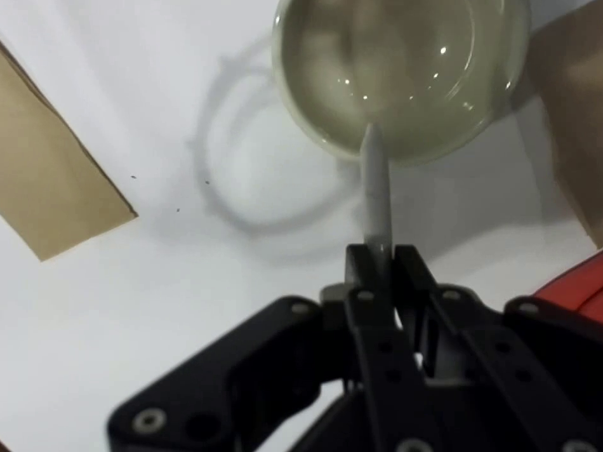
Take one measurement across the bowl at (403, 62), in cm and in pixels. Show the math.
True size ≈ 13.6 cm
Opposite edges: (275, 79), (518, 79)
Size in the image = 518 - 275 = 243 px
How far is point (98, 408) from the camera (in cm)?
52.3
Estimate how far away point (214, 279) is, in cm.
41.3
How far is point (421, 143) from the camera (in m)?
0.286
